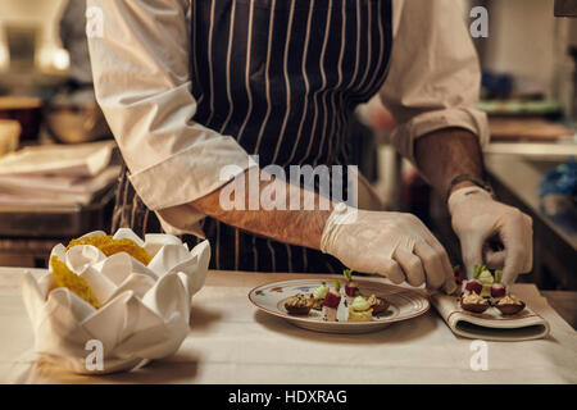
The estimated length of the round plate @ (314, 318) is 0.25 m.
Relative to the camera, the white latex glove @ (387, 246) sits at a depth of 1.62 m.
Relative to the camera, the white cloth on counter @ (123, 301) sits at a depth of 1.33 m.
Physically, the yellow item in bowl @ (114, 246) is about 0.11 m in length.
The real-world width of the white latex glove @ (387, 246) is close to 0.09 m.
